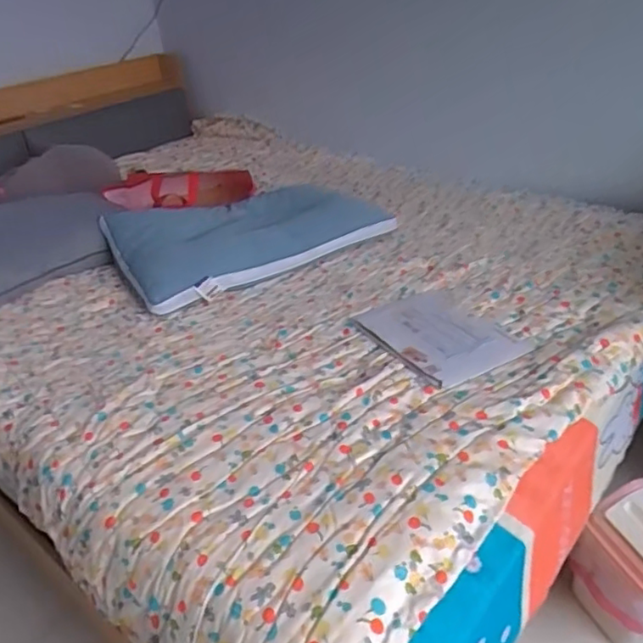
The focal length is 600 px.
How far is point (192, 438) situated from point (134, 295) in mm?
622

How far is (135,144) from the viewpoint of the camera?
2.596 meters

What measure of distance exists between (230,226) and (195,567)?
1.006 meters

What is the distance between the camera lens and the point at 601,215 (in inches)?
63.35

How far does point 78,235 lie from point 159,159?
0.837 metres

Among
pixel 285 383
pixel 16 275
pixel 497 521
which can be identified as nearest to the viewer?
pixel 497 521

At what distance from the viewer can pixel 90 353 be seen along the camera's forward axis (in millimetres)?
1286

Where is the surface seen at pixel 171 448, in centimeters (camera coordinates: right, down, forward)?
(-25.0, 21.2, 99.5)

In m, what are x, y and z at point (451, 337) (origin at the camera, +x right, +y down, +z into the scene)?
(0.263, 0.032, 1.204)

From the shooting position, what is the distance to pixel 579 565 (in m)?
1.170

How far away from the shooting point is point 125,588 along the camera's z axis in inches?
33.15

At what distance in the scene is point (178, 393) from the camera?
1134mm

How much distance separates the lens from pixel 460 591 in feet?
2.462

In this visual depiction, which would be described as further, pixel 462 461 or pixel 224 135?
pixel 224 135

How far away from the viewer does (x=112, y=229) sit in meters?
1.600

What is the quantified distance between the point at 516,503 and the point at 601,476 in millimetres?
328

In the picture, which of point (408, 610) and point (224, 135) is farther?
point (224, 135)

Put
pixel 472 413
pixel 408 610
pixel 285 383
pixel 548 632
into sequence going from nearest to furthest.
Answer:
pixel 408 610
pixel 472 413
pixel 285 383
pixel 548 632

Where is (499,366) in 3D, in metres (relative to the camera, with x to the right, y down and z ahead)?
(0.328, 0.082, 1.099)

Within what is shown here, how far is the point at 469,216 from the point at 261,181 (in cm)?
79.7

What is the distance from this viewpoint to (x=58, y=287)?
1554 mm

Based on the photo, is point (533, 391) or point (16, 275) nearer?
point (533, 391)

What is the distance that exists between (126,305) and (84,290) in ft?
0.526
